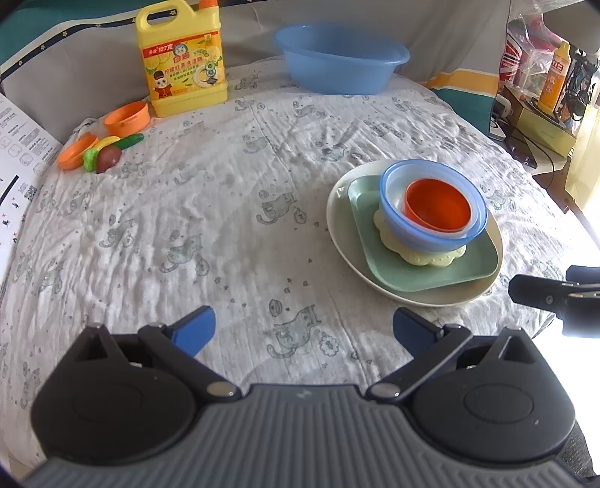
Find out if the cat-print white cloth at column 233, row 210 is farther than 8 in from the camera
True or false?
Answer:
true
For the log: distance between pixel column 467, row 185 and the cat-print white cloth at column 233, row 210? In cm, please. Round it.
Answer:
around 24 cm
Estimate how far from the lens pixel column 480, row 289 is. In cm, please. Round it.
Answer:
around 21 cm
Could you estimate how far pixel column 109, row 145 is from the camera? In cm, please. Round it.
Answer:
around 35 cm
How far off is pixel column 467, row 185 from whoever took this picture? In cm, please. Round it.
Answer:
around 24 cm
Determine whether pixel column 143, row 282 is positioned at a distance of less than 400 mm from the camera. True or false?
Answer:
true
